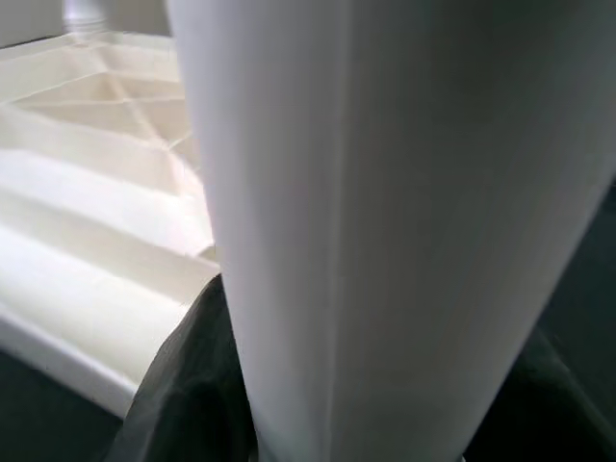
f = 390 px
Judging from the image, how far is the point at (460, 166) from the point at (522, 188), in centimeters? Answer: Just about 0.9 centimeters.
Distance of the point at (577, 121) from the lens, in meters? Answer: Close to 0.043 meters.
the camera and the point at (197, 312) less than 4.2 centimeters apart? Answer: nope
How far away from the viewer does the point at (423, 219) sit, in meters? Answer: Looks like 0.047 meters.
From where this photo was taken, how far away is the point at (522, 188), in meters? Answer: 0.046 meters from the camera.
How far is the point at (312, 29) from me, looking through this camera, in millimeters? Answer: About 40 millimeters.
